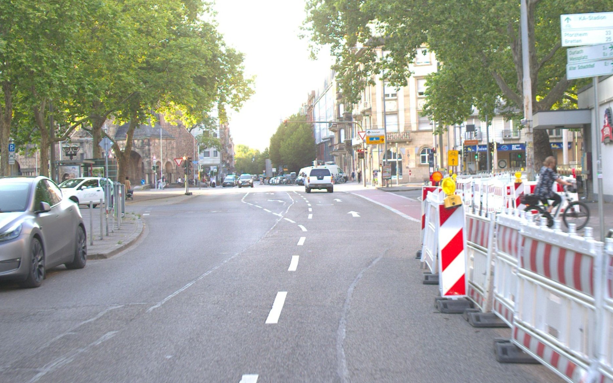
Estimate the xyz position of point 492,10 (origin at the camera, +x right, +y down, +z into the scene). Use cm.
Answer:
(712, -687, 4320)

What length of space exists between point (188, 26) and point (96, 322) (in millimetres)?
69016

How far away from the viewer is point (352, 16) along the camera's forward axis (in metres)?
47.5

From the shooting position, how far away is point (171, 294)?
14547 millimetres

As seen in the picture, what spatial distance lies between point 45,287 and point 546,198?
14.1 m

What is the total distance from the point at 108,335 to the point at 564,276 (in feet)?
15.8

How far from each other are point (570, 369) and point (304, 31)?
155 ft

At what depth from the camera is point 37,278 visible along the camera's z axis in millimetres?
15463

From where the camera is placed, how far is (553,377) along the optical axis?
27.2ft

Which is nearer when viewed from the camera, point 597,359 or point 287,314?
point 597,359

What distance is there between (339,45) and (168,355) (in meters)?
42.6

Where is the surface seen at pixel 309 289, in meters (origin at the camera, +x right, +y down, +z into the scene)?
(0.04, 1.30, 15.06)

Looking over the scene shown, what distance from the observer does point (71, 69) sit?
5708 centimetres

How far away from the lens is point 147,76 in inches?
2712

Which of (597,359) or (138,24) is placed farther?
(138,24)

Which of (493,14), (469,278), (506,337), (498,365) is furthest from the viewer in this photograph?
(493,14)

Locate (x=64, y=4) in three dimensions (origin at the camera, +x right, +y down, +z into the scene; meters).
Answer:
(-13.49, -10.34, 62.99)

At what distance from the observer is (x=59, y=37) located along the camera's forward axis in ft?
192

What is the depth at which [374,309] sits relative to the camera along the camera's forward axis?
1297 centimetres

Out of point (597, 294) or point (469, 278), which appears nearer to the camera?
point (597, 294)

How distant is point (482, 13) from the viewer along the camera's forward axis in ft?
135

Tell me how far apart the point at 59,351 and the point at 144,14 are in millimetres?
61819

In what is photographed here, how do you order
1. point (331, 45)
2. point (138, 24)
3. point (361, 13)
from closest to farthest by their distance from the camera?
point (361, 13), point (331, 45), point (138, 24)
